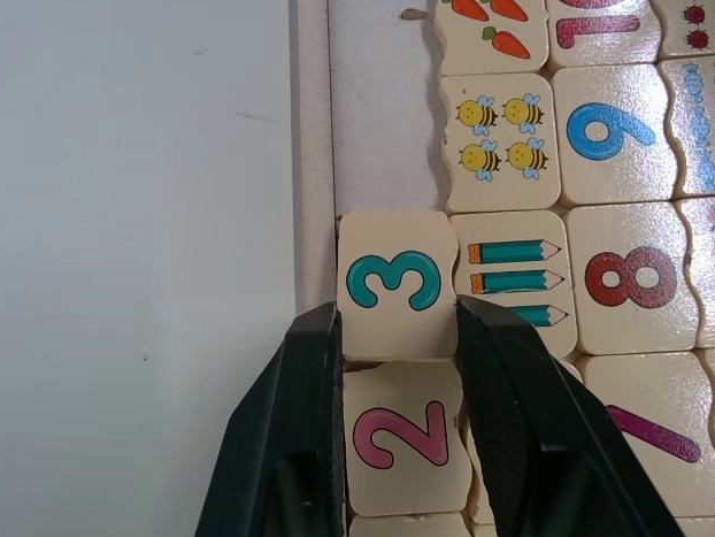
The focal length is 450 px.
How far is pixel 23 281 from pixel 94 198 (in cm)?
2.8

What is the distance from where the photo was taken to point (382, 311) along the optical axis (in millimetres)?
99

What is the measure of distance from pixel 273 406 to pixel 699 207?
11.0cm

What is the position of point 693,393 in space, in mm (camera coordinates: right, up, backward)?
(78, -29, -104)

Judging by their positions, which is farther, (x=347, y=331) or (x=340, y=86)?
(x=340, y=86)

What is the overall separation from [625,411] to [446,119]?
0.082 meters

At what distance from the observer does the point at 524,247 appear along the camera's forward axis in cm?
11.0

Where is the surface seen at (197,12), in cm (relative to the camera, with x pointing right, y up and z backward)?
(-4.6, 7.3, -12.6)

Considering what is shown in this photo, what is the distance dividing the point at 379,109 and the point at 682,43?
0.260ft

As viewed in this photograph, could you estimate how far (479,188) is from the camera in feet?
0.367

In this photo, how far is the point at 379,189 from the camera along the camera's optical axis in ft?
0.375

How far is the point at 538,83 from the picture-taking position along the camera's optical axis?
11.5 cm

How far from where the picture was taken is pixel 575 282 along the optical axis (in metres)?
0.108

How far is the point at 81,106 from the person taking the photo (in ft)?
0.406

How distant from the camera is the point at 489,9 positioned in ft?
0.387

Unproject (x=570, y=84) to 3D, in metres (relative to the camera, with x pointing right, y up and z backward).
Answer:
(0.054, 0.047, -0.114)

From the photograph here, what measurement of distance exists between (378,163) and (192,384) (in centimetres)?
7.3

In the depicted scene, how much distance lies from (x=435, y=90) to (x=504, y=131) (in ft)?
0.069

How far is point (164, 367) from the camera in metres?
0.113

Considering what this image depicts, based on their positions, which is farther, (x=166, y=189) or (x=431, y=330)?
(x=166, y=189)
